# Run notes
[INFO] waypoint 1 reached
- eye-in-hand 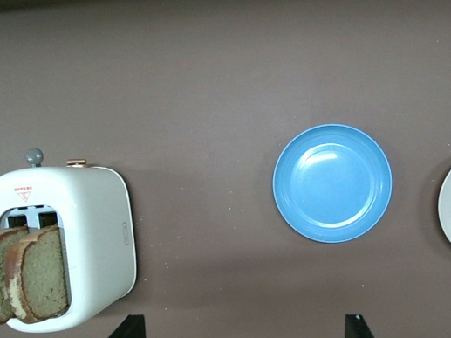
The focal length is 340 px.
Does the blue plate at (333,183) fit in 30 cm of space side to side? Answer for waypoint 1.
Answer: Yes.
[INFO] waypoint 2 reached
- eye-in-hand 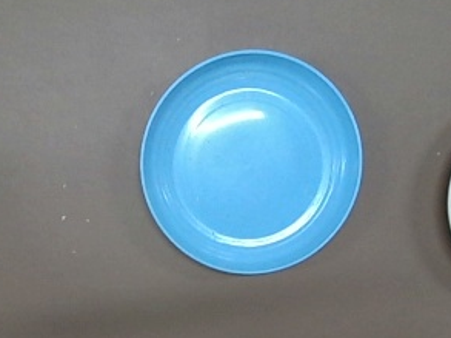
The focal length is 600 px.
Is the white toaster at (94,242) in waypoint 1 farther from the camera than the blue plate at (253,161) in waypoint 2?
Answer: No.
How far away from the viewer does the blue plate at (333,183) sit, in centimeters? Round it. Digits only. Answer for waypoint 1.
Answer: 58
